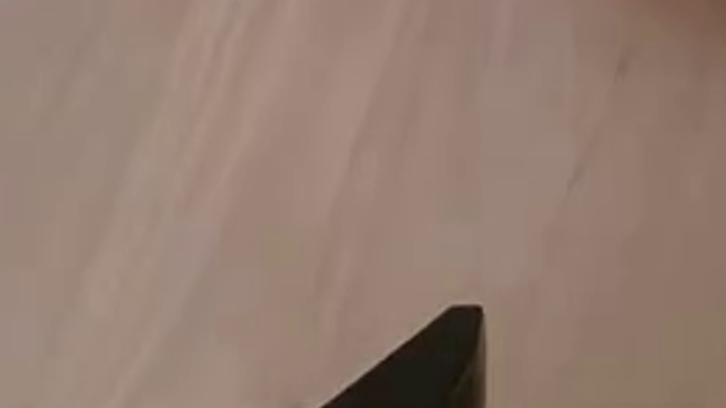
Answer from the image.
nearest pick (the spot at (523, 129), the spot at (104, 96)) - The spot at (523, 129)
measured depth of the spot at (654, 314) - 17 centimetres
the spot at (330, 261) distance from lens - 19 centimetres
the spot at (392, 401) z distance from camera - 8 centimetres
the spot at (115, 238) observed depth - 20 centimetres
